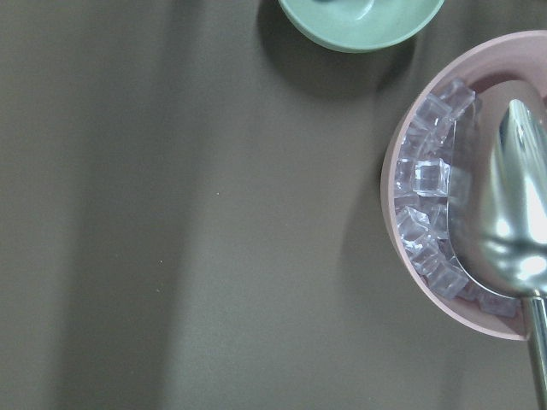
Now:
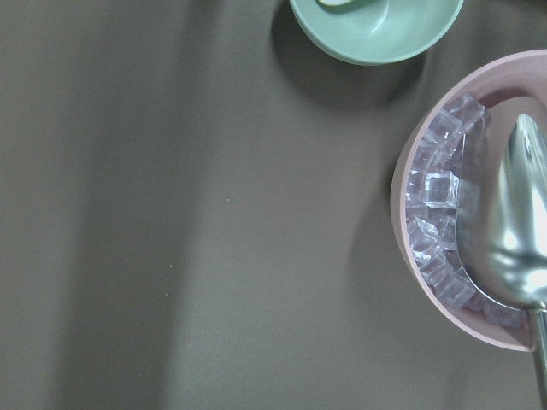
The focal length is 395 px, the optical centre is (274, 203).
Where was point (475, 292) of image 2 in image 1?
[468, 281]
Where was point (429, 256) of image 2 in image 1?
[421, 246]
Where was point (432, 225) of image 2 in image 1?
[424, 214]
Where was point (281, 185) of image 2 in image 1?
[271, 178]
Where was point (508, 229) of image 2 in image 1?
[500, 216]
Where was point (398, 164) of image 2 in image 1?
[387, 153]
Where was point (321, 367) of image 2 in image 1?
[316, 361]
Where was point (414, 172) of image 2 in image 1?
[403, 160]
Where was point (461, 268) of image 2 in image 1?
[454, 257]
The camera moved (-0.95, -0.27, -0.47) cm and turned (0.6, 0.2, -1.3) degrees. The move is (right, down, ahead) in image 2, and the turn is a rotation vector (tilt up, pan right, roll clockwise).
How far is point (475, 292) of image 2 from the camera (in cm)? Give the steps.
Same point in image 1: (468, 281)
Lens distortion: small
With the camera's turn undone = (468, 281) rotated by (-0.6, -0.2, 1.3) degrees = (465, 290)
Shift in x = 465 − 475 = -10 px
Pixels from centre = 465 − 274 = 191 px
Depth = (focal length × move right − pixels from centre × move ahead) / shift = (395 × (-0.95) − 191 × (-0.47)) / (-10) = (-375.25 − (-89.77)) / (-10) = -285.48 / (-10) = 28.5 cm
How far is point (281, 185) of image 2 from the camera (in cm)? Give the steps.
Same point in image 1: (271, 178)
Lens distortion: small
With the camera's turn undone = (271, 178) rotated by (-0.6, -0.2, 1.3) degrees = (270, 182)
Shift in x = 270 − 281 = -11 px
Pixels from centre = 270 − 274 = -4 px
Depth = (focal length × move right − pixels from centre × move ahead) / shift = (395 × (-0.95) − (-4) × (-0.47)) / (-11) = (-375.25 − 1.88) / (-11) = -377.13 / (-11) = 34.3 cm
